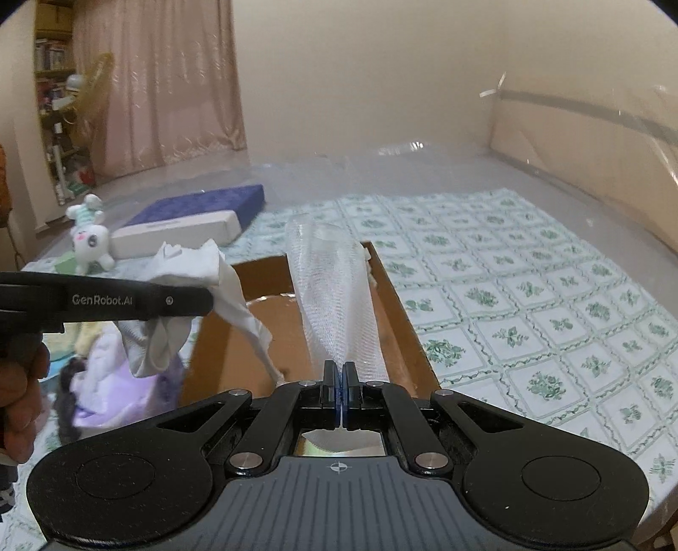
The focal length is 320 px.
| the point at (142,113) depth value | 164 cm. |
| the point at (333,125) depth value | 128 cm. |
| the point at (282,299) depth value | 45 cm. |
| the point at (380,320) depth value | 39 cm. |
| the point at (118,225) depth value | 85 cm. |
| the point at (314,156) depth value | 131 cm. |
